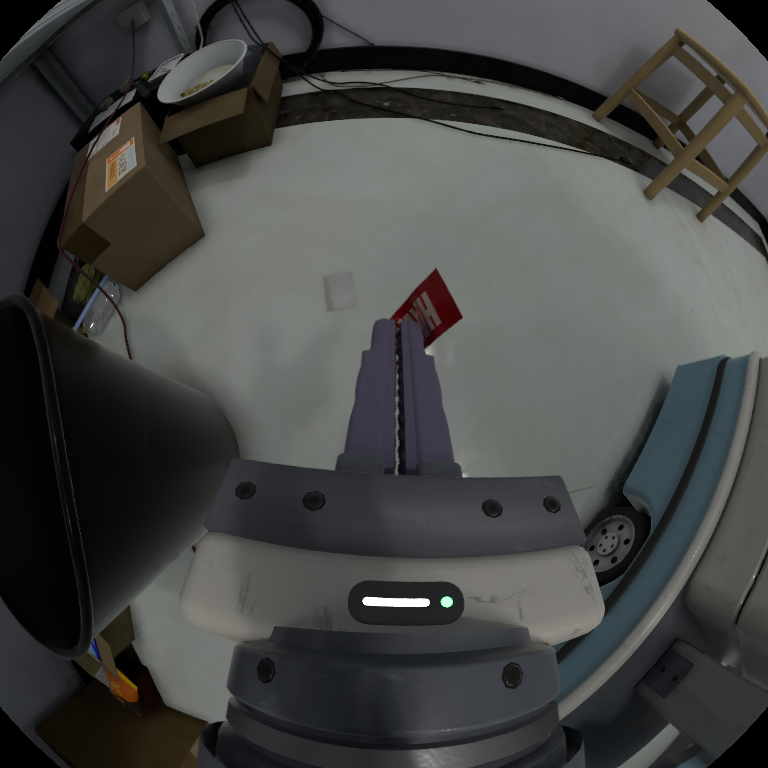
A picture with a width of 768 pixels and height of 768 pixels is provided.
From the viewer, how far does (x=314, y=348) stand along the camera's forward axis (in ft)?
1.275

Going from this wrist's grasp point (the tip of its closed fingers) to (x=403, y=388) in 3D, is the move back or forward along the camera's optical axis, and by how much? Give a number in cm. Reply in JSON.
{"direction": "back", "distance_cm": 5.6}

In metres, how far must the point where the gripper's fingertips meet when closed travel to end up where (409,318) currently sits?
0.013

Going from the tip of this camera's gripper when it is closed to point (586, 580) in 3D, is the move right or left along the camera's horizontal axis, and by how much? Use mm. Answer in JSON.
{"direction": "right", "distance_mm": 32}

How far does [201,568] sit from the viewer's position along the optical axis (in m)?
0.040

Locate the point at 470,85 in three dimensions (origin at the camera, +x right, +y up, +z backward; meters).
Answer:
(0.222, 0.765, -0.481)

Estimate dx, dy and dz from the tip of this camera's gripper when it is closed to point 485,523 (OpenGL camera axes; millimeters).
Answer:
(13, -56, 112)

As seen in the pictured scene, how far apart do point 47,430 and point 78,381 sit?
0.249 metres

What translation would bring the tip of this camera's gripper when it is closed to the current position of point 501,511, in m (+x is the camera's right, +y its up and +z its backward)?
(0.018, -0.055, 0.109)

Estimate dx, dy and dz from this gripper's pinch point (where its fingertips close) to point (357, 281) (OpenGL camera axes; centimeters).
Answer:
(-4.4, 11.4, -23.6)

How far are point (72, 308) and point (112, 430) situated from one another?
1.983 feet

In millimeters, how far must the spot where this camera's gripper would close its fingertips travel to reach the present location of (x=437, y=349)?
236

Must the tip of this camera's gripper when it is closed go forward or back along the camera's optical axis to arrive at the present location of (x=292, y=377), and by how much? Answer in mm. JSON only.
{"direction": "forward", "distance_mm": 218}

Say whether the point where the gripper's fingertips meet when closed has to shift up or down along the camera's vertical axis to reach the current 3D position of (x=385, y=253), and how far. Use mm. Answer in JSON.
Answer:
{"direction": "up", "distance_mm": 160}

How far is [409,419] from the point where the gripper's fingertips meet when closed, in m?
0.081

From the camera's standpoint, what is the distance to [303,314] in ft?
1.293

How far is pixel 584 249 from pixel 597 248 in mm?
38

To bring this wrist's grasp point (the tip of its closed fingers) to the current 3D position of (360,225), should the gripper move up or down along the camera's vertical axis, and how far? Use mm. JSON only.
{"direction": "up", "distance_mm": 211}

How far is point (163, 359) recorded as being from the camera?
38.2cm

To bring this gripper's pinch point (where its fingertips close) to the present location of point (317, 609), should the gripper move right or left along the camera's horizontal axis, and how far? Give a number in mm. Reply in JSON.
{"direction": "left", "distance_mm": 18}
